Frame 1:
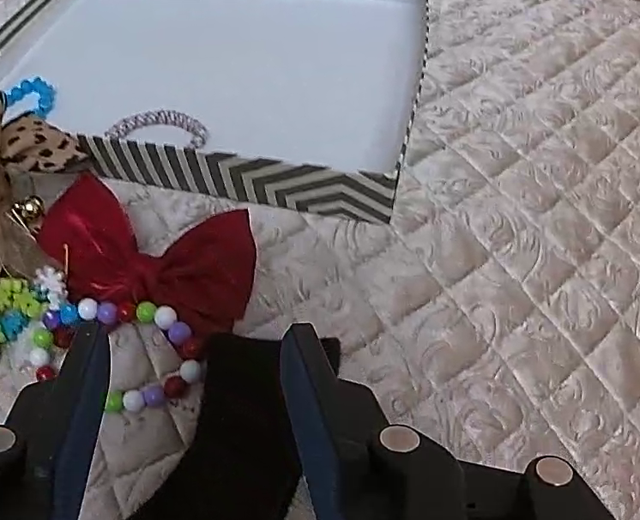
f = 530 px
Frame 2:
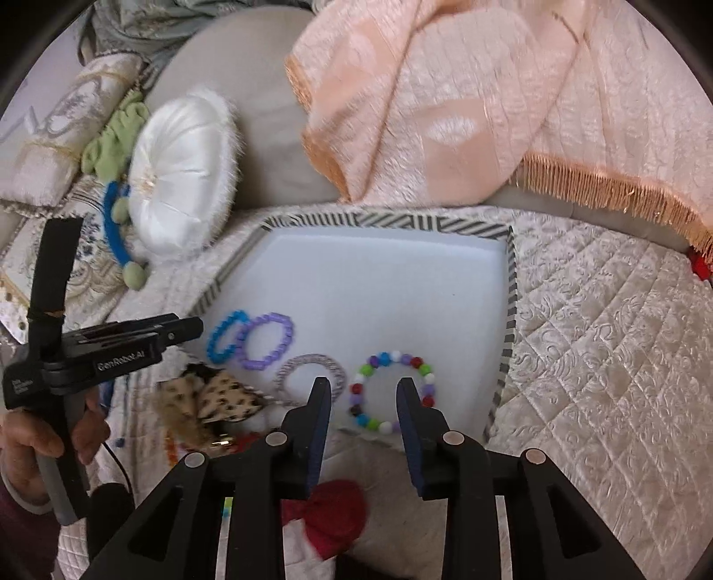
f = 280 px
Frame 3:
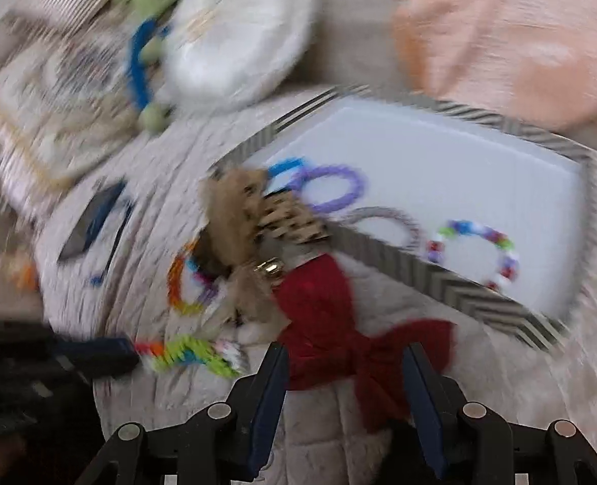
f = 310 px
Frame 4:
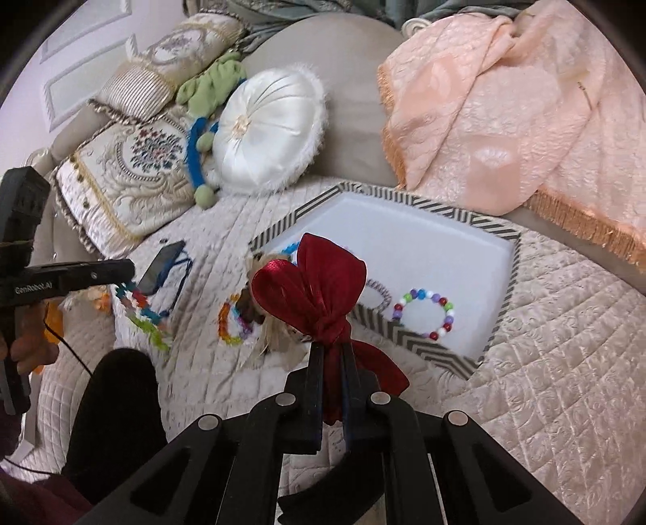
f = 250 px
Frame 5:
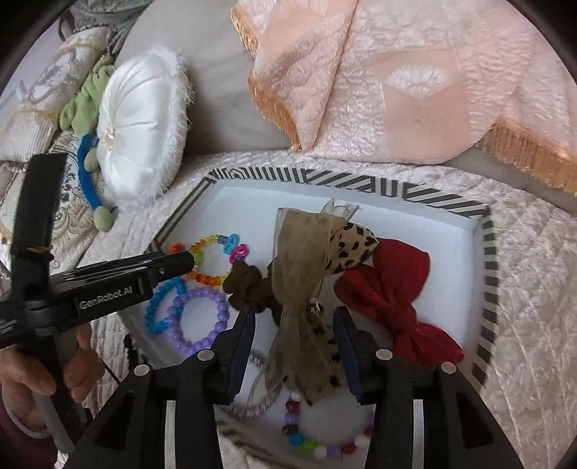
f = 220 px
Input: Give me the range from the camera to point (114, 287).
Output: Somewhere near 9 centimeters.
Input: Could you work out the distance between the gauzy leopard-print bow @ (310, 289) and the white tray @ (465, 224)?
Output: Approximately 16 centimeters.
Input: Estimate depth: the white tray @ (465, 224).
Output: Close to 15 centimeters.
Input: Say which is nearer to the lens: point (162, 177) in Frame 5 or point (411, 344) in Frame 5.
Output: I'd say point (411, 344) in Frame 5.
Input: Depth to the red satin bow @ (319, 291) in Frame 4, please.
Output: I'd say 14 centimeters.
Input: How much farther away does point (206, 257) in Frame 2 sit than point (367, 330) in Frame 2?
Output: That's about 20 centimeters.
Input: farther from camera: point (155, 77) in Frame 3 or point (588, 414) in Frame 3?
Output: Point (155, 77) in Frame 3 is further away.
